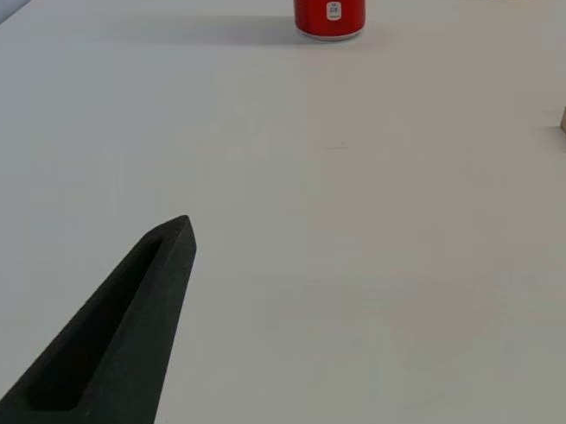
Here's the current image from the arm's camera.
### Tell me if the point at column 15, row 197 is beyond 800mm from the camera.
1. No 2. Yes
1.

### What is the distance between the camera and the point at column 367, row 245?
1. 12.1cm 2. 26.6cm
2.

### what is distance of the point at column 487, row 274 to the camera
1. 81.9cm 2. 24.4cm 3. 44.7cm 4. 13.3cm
2.

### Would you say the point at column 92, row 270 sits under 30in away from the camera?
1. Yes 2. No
1.

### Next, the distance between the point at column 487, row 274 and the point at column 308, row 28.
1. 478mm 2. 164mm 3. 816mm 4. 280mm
4.

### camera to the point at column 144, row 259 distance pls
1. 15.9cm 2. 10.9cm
2.

